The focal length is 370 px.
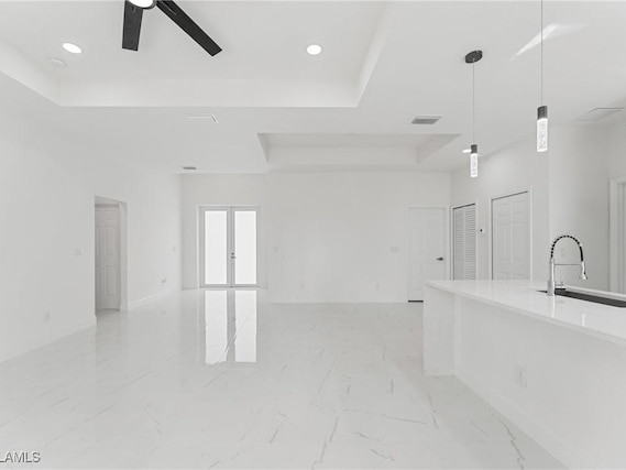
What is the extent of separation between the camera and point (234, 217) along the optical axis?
9.55 meters

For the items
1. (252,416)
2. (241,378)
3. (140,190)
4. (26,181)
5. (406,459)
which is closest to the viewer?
(406,459)

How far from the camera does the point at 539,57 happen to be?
2.79 m

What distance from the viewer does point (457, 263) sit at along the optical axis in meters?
7.15

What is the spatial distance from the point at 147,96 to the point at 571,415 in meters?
4.28

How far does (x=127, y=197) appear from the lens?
6567 millimetres

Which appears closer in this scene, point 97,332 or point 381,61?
point 381,61

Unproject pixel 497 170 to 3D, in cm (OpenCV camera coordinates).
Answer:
(279, -98, 558)

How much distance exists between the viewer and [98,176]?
5688 millimetres

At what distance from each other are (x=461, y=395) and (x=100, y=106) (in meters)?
4.32

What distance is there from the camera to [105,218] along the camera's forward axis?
680 cm

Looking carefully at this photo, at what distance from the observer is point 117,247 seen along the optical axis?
22.2 ft

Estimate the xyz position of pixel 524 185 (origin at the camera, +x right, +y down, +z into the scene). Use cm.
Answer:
(281, -66, 491)

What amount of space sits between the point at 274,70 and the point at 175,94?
105 centimetres

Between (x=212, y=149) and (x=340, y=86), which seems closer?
(x=340, y=86)

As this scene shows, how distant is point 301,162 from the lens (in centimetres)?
661

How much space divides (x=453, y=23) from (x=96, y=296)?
279 inches

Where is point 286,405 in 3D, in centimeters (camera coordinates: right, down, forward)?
(-20, 130, 284)

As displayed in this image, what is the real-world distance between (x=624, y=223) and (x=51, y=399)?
238 inches

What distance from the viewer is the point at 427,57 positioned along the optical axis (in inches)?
109

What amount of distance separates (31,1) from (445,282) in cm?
382

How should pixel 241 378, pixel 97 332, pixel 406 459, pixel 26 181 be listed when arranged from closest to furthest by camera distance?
1. pixel 406 459
2. pixel 241 378
3. pixel 26 181
4. pixel 97 332
